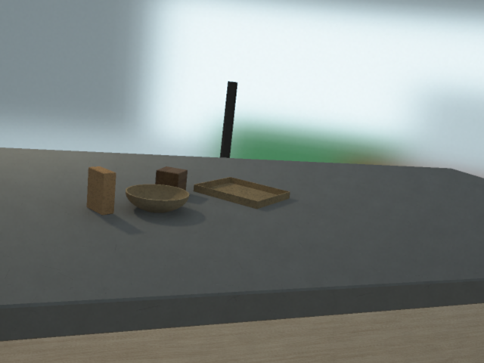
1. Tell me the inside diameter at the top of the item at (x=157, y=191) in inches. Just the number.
3
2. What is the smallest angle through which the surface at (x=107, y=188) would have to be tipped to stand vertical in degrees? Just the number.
0
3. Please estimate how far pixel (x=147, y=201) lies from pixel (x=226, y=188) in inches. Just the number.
8
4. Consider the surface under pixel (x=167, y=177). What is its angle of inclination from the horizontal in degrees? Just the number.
90
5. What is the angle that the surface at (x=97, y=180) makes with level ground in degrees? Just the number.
90
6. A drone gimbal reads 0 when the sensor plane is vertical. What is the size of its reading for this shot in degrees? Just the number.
12
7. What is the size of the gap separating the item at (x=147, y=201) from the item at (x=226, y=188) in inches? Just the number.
3
